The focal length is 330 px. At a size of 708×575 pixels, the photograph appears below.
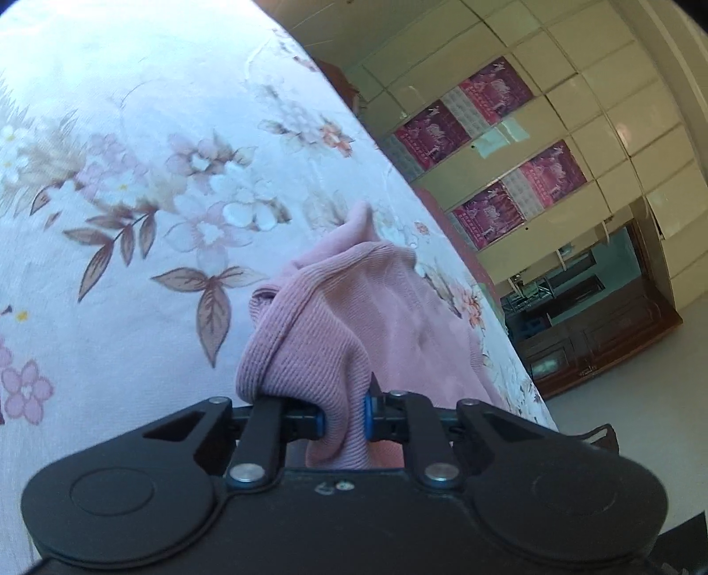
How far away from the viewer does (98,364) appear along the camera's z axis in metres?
0.091

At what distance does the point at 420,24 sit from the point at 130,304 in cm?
265.0

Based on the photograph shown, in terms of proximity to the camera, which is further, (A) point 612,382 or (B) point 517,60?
(A) point 612,382

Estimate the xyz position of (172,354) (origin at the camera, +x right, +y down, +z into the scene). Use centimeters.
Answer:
(-6.9, 2.1, 11.7)

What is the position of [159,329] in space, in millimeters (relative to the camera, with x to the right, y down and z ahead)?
(-75, 12, 118)

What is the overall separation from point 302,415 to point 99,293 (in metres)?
0.091

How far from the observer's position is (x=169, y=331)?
121 mm

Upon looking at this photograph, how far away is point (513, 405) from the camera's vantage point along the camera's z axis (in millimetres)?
408

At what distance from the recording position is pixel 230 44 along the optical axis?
0.925 ft

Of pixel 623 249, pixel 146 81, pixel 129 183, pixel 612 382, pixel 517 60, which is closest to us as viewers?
pixel 129 183

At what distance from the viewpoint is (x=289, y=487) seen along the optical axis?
56 millimetres

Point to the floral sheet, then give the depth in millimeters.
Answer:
(132, 176), 134 millimeters

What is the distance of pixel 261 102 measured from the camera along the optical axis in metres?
0.273

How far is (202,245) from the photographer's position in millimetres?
155

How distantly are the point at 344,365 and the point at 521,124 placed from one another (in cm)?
254.3

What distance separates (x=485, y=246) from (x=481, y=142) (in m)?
0.824

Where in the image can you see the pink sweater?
(336, 319)

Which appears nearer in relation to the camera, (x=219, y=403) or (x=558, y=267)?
(x=219, y=403)

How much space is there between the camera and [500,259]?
8.078 ft
